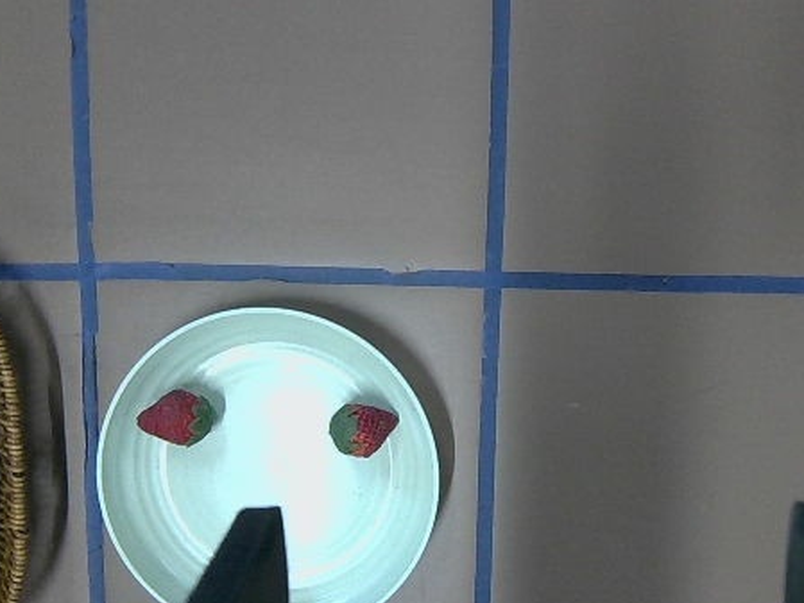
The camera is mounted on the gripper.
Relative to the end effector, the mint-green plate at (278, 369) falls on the left.
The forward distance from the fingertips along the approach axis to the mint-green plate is 324 mm.
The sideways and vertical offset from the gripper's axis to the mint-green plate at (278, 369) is 134 mm left and 55 mm down.
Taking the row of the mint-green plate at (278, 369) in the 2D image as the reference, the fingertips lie below it.
